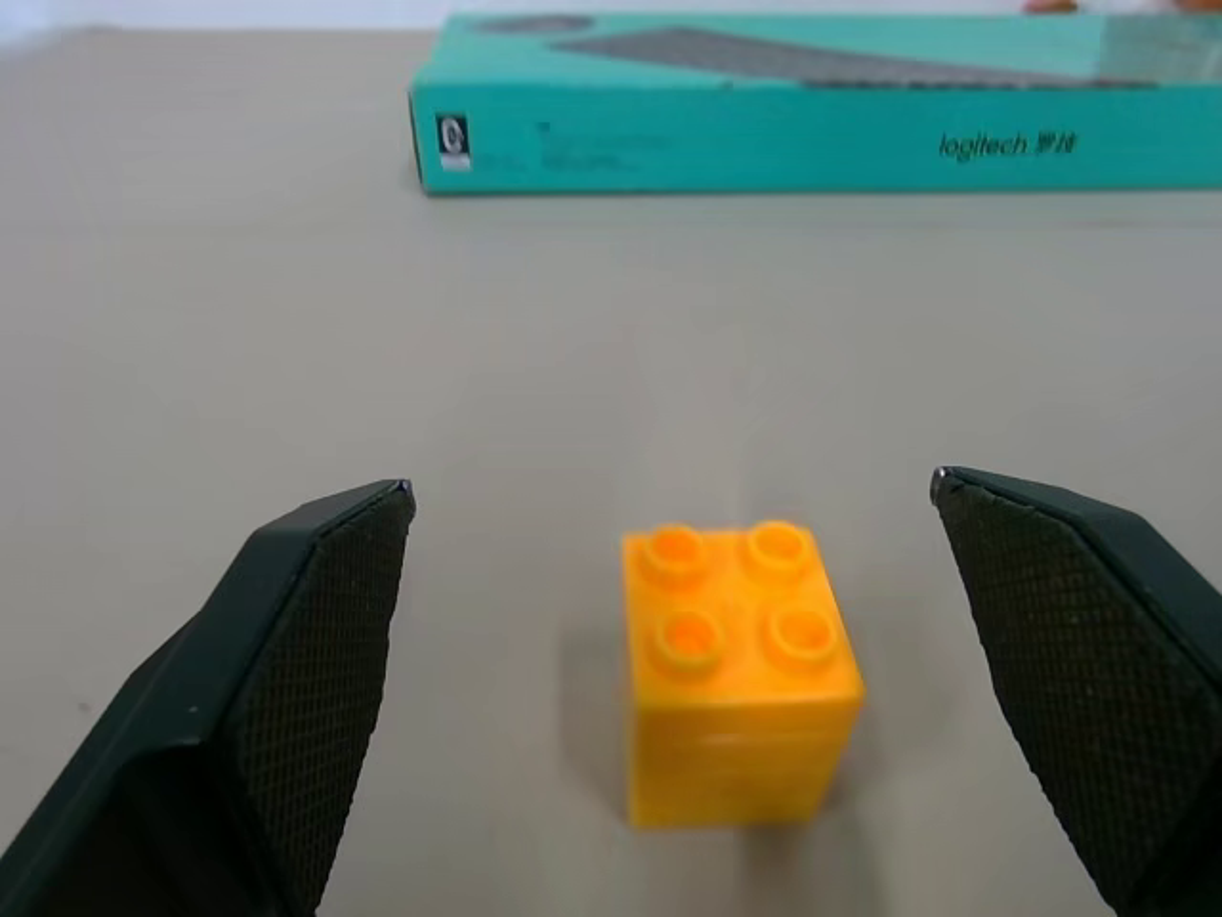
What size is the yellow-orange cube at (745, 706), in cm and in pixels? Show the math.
True size ≈ 4.6 cm
Edges: (741, 530), (748, 824)
Size in pixels = sqrt((748 - 741)^2 + (824 - 530)^2) = 294 px
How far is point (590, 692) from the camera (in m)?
0.133
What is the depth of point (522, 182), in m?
0.311
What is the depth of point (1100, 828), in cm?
6.8
